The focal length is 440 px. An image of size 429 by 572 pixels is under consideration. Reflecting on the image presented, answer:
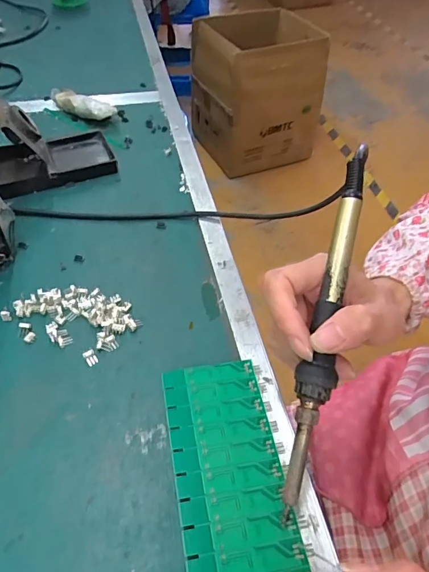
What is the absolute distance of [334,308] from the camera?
0.24 meters

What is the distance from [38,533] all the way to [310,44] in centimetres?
165.6

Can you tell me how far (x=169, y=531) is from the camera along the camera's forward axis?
0.789 ft

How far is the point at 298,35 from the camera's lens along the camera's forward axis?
1.80 meters

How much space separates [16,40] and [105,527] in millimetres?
750

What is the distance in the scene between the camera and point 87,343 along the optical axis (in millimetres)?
321

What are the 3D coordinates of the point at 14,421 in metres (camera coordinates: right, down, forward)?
(-0.131, 0.088, 0.286)

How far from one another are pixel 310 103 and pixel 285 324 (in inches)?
65.82

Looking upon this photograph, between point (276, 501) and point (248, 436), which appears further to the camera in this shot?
point (248, 436)

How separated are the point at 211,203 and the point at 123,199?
0.290ft

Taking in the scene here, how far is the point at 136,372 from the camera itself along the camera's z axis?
12.16 inches

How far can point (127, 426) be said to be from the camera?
0.927ft

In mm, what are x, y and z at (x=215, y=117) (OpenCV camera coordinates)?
(5, -631, 1634)

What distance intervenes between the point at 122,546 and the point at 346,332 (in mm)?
166

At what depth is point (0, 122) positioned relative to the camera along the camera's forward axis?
39.1cm

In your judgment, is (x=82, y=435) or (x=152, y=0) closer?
(x=82, y=435)

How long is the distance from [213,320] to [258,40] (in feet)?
5.83

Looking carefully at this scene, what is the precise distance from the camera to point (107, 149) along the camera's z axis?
1.583 feet

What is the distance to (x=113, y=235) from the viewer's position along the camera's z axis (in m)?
0.40

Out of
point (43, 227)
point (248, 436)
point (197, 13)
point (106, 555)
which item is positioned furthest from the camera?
point (197, 13)

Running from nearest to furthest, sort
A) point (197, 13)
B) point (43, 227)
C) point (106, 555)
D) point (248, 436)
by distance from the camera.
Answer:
point (106, 555) → point (248, 436) → point (43, 227) → point (197, 13)

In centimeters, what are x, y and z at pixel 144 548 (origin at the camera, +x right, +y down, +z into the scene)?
(-3.8, 14.1, 23.5)

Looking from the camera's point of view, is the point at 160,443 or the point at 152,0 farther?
the point at 152,0
